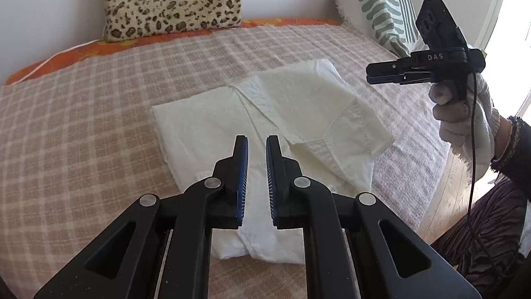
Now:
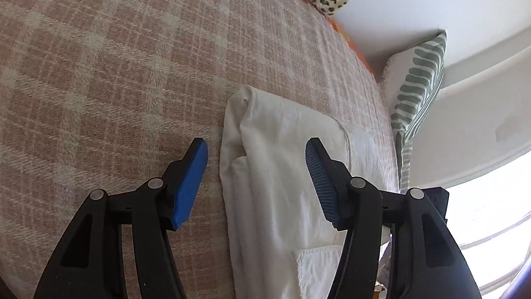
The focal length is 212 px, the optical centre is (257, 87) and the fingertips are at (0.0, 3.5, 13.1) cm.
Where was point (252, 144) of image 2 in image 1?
[165, 134]
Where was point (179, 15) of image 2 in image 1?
[120, 106]
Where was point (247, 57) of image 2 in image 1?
[165, 99]
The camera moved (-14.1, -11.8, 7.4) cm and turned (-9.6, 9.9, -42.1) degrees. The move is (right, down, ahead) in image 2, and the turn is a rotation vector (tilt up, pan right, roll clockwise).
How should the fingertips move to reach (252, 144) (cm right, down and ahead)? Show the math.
Same point in image 1: (165, 134)
Lens distortion: small
Without the rotation = (165, 134) rotated by (9.6, -9.9, 42.1) degrees = (124, 9)
Parallax in y = 9 - 144 = -135 px
Pixels from centre = 9 - 87 = -78 px
Depth = (focal length × move down - pixels from centre × move ahead) / parallax = (212 × (-11.8) - (-78) × 7.4) / (-135) = (-2501.6 - (-577.2)) / (-135) = -1924.4 / (-135) = 14.3 cm
Right of the camera ≈ -0.4 cm
Down from the camera ≈ 4.0 cm
From the fingertips = (right, down, depth) - fingertips = (-0.4, 4.0, 14.3) - (0.0, 3.5, 13.1) = (-0.4, 0.5, 1.2) cm
Is that point where the fingertips would close? maybe
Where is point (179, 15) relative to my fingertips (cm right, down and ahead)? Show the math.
Same point in image 1: (120, 106)
Lens distortion: too large to triangulate
Estimated depth ≈ 15.3 cm
Right of the camera ≈ -6.2 cm
Down from the camera ≈ -5.6 cm
From the fingertips = (right, down, depth) - fingertips = (-6.2, -5.6, 15.3) - (0.0, 3.5, 13.1) = (-6.2, -9.1, 2.2) cm
Is that point where the fingertips would close? no
